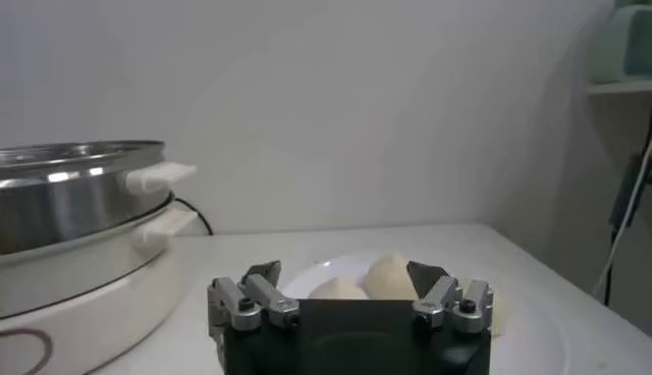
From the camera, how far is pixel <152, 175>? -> ~0.351 metres
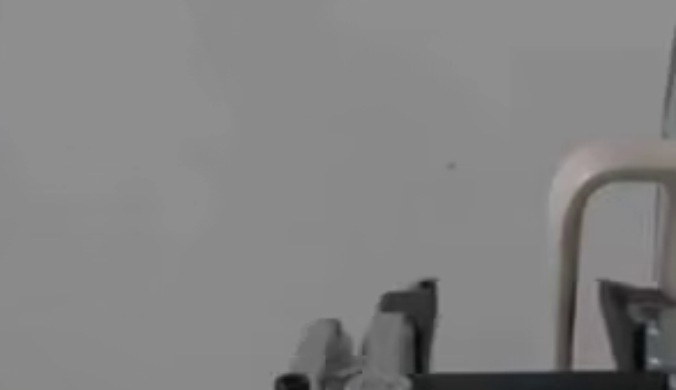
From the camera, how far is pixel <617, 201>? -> ~0.496 metres
